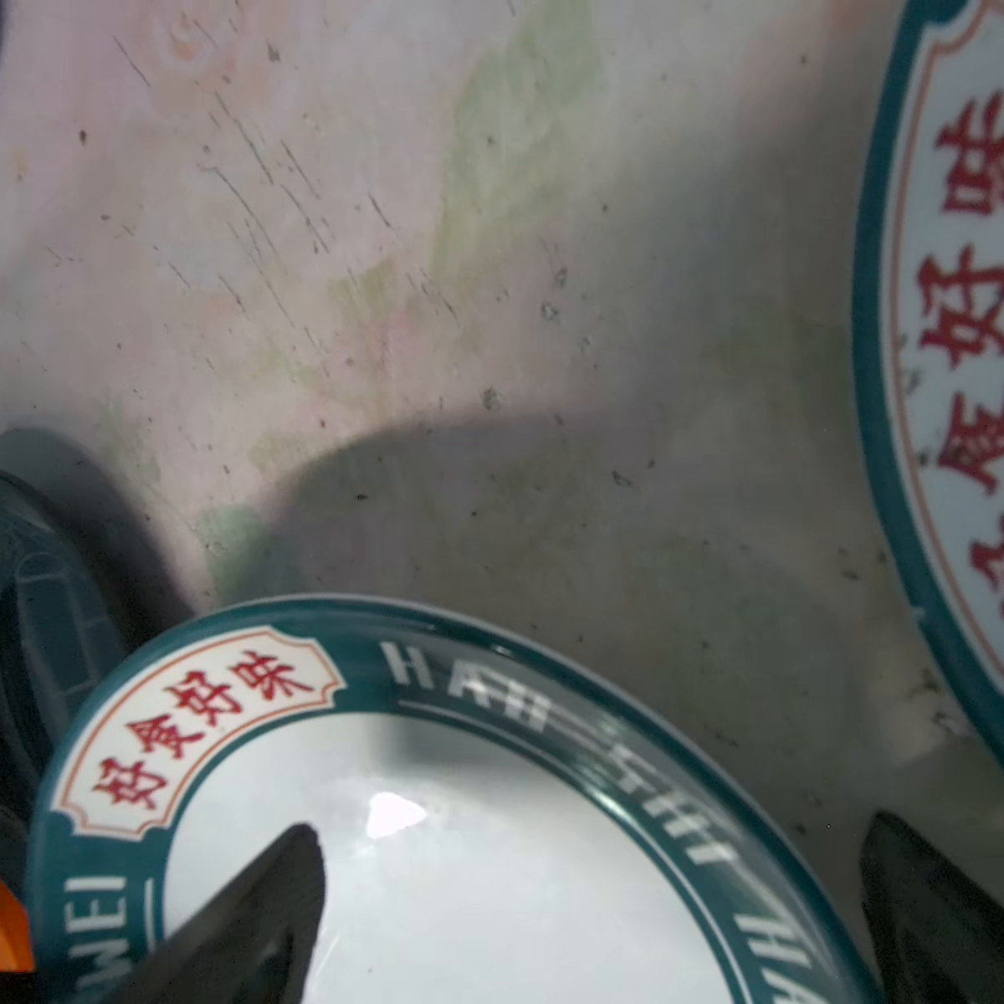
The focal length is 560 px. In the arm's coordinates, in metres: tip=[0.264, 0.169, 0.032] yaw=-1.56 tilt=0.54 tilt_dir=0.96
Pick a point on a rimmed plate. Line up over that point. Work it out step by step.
Rimmed plate: at (549, 859)
Where the gripper would land: (598, 815)
Error right in the picture ≈ -0.012 m
Error up in the picture ≈ -0.014 m
Picture right, in the arm's axes = (cos(yaw), sin(yaw)) = (cos(-1.56), sin(-1.56)) = (0.011, -1.000)
Picture up, in the arm's axes = (-sin(yaw), cos(yaw)) = (1.000, 0.011)
Move = error right × picture right + error up × picture up = -0.012 × (0.011, -1.000) + (-0.014) × (1.000, 0.011) = (-0.014, 0.012) m
New position = tip + move = (0.264, 0.169) + (-0.014, 0.012) = (0.250, 0.181) m
Length of the move = √((-0.014)² + 0.012²) = 0.018 m
Lined up already (within 0.02 m)? 0.018 < 0.02, so yes
